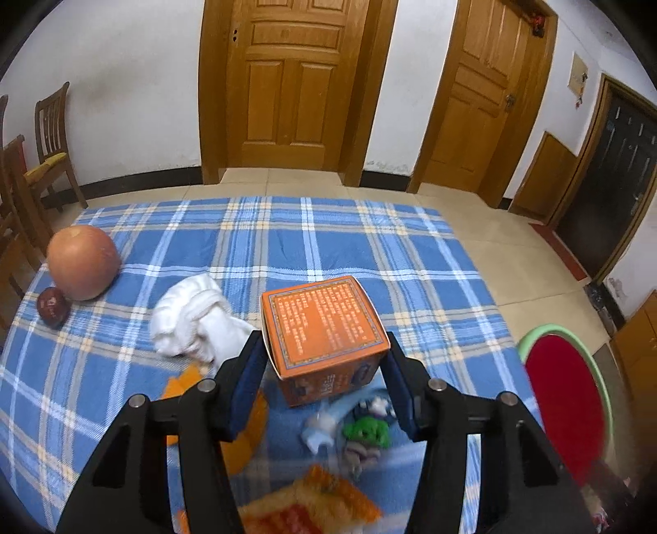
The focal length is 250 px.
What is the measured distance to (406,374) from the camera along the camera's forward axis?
82 mm

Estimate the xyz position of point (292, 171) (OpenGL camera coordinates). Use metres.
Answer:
(-0.225, 0.670, -1.594)

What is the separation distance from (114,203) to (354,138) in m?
1.585

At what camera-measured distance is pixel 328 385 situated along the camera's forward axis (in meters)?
0.105

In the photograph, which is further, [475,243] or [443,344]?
[475,243]

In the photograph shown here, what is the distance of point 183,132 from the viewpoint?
1.099 metres

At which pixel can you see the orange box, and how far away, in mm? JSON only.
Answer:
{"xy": [322, 329], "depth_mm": 101}

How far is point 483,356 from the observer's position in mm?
176

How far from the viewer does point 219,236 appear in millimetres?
235

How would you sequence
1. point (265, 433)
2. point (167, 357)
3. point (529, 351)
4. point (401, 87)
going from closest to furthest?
point (265, 433), point (167, 357), point (529, 351), point (401, 87)

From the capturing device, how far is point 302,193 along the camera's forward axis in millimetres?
1415

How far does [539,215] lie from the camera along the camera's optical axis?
1920mm

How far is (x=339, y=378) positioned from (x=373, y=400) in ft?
0.170

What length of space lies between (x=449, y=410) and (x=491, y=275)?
54.88 inches

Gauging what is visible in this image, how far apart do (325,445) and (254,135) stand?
1682 millimetres

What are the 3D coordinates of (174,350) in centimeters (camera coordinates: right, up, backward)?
(-9.5, -4.9, -13.3)

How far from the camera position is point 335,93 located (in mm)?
1271

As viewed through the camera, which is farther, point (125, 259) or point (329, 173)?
point (329, 173)
